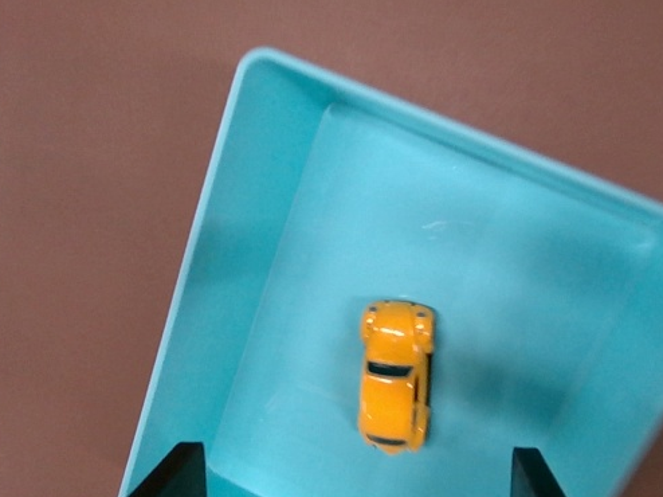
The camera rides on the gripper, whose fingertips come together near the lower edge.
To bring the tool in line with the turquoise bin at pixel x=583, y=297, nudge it right.
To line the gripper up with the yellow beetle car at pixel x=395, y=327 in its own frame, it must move 18 millimeters up.
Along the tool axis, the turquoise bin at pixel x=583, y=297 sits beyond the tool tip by 166 millimeters.
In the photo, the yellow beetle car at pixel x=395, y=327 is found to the right of the gripper.
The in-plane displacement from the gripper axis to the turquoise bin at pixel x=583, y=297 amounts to 130 millimeters right and 37 millimeters up.
